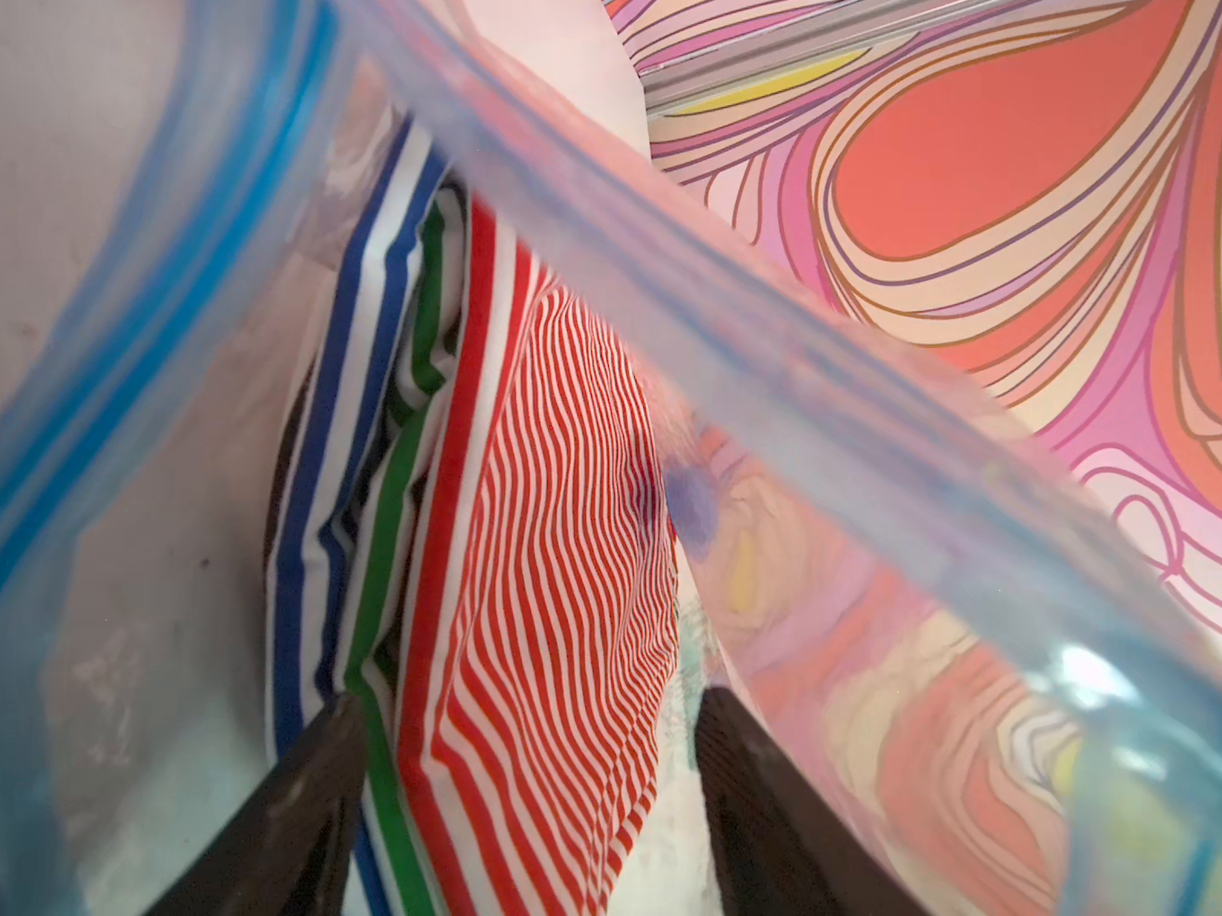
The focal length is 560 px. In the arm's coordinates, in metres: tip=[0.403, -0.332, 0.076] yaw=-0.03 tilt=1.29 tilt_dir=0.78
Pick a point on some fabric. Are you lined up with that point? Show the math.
Fabric: at (539, 604)
Going straight down, the gripper lands at: (288, 701)
Error right in the image: about 0.077 m
Error up in the image: about 0.016 m
Image right, in the arm's axes = (cos(yaw), sin(yaw)) = (cos(-0.03), sin(-0.03)) = (1.000, -0.030)
Image up, in the arm's axes = (-sin(yaw), cos(yaw)) = (0.030, 1.000)
Move = error right * image right + error up * image up = 0.077 * (1.000, -0.030) + 0.016 * (0.030, 1.000) = (0.077, 0.014) m
Target = tip + move = (0.403, -0.332) + (0.077, 0.014) = (0.480, -0.318) m
Distance to move = sqrt(0.077^2 + 0.014^2) = 0.078 m
Lined up (within 0.02 m)? 0.078 >= 0.02, so no
